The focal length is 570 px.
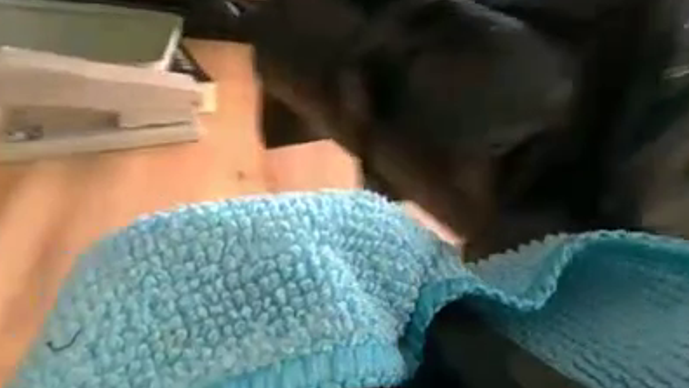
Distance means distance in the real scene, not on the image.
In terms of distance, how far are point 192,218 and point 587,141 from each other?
0.074 m

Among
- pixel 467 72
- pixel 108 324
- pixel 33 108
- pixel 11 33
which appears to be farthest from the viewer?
pixel 11 33

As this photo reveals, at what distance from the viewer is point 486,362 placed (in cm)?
7.0

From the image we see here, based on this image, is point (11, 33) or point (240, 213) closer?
point (240, 213)

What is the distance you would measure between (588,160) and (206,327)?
0.254ft

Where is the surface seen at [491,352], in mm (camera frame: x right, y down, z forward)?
(19, 21, 73)

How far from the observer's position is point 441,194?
0.465 feet

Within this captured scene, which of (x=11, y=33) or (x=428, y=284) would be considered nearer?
(x=428, y=284)

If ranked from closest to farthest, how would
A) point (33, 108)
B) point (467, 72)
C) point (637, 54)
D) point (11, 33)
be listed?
1. point (637, 54)
2. point (467, 72)
3. point (33, 108)
4. point (11, 33)

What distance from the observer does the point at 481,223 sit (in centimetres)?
13.4

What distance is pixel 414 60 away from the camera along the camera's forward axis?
0.141 meters

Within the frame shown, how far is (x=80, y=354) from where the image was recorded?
0.208ft

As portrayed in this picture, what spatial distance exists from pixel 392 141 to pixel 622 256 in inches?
3.02

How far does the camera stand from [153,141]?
35.1cm

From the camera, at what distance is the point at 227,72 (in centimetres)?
46.0

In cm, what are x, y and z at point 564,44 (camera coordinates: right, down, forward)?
(4.4, -3.0, 11.2)

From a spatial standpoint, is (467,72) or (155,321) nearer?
(155,321)

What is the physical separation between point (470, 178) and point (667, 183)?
4.2 centimetres

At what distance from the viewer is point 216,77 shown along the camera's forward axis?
0.448 m

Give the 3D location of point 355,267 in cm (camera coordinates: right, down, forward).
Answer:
(0.2, 1.0, 7.8)

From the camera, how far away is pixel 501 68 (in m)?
0.124

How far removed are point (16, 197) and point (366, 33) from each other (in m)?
0.228

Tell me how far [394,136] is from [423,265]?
0.070 meters
